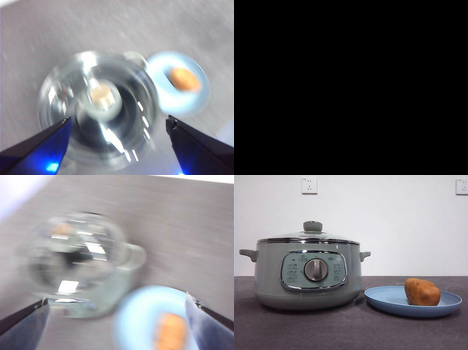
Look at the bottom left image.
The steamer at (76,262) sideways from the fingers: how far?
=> Left 11.7 centimeters
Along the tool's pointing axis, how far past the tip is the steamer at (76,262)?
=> 40.0 centimeters
